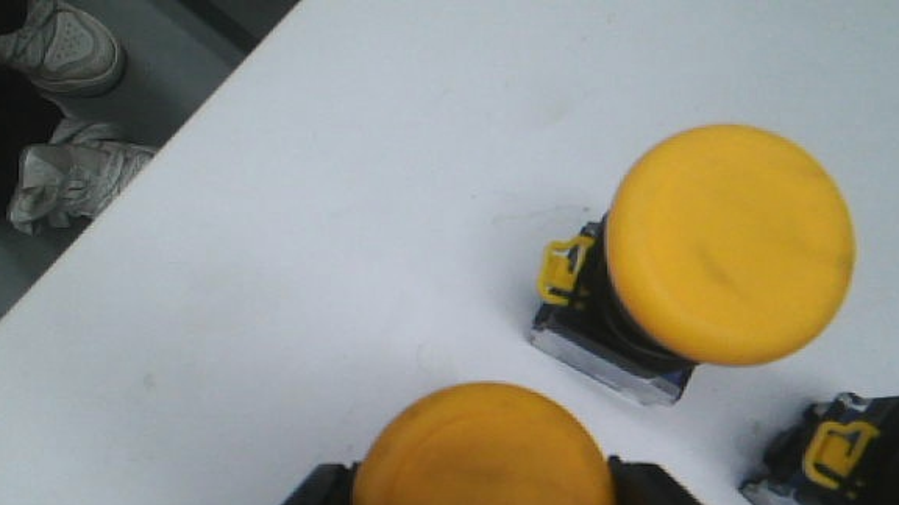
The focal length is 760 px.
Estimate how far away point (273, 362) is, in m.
0.18
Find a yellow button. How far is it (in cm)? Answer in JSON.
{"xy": [732, 242], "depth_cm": 11.6}
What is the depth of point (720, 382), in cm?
19.0
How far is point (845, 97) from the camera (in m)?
0.20
